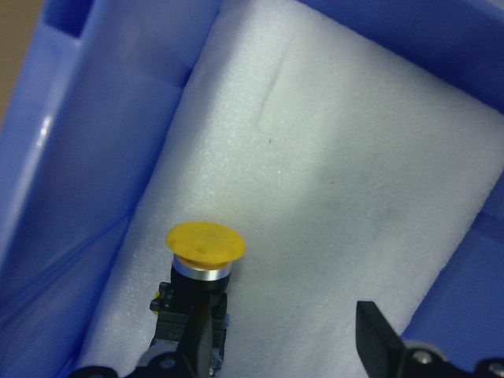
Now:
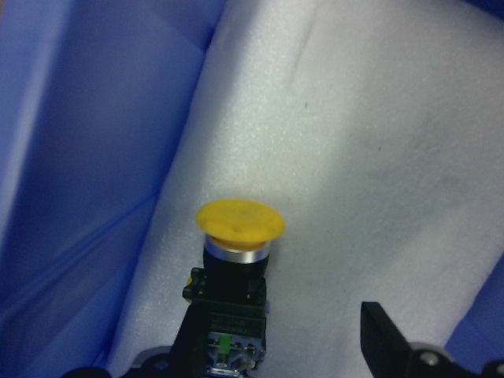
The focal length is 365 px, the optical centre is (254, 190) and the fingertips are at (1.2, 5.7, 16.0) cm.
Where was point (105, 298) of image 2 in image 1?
[80, 309]
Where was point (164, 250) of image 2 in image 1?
[136, 264]
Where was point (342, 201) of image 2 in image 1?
[298, 227]
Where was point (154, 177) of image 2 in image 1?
[130, 199]
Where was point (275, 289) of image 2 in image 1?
[236, 304]
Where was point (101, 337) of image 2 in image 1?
[72, 344]
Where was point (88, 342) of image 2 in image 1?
[60, 349]
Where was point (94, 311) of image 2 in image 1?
[69, 321]
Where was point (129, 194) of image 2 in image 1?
[108, 218]
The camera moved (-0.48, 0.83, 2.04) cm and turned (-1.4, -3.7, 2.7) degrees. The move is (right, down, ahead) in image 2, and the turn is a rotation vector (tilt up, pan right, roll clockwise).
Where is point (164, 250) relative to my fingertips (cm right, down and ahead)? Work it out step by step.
In image 1: (136, 264)
Lens distortion: small
Corrected for the turn = (136, 264) rotated by (1.4, 3.7, -2.7) degrees = (165, 258)
Disparity in y = 258 - 250 = 8 px, too small to triangulate
Depth ≈ 18.3 cm
Right of the camera = (x - centre x) × depth / focal length = (164 - 254) × 18.3 / 365 = -4.5 cm
Down from the camera = (y - centre y) × depth / focal length = (250 - 190) × 18.3 / 365 = 3.0 cm
Offset = (right, down, depth) - fingertips = (-4.5, 3.0, 18.3) - (1.2, 5.7, 16.0) = (-5.7, -2.7, 2.3) cm
Between the fingers? no
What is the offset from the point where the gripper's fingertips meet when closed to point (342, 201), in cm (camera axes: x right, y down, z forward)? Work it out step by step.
In image 1: (298, 227)
Lens distortion: small
Corrected for the turn = (298, 227) rotated by (1.4, 3.7, -2.7) degrees = (324, 216)
Disparity in x = 324 - 342 = -18 px
Pixels from centre = 324 - 254 = 70 px
Depth = (focal length × move right - pixels from centre × move ahead) / disparity = (365 × (-0.48) - 70 × 2.04) / (-18) = (-175.2 - 142.8) / (-18) = -318 / (-18) = 17.7 cm
Right of the camera = (x - centre x) × depth / focal length = (342 - 254) × 17.7 / 365 = 4.3 cm
Down from the camera = (y - centre y) × depth / focal length = (201 - 190) × 17.7 / 365 = 0.5 cm
Offset = (right, down, depth) - fingertips = (4.3, 0.5, 17.7) - (1.2, 5.7, 16.0) = (3.1, -5.2, 1.7) cm
Between the fingers? no
